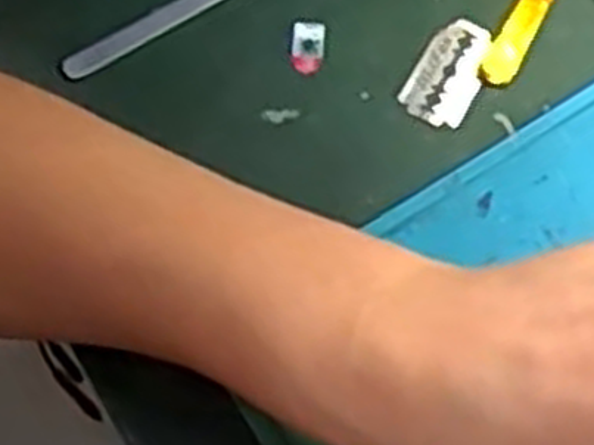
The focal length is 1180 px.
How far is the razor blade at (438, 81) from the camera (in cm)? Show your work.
Endpoints: (477, 25), (422, 123)
Actual size ≈ 3.9 cm
Apparent size = sqrt((477 - 422)^2 + (123 - 25)^2) = 112 px
Distance = focal length * actual size / apparent size = 1180 * 3.9 / 112 = 41.1 cm
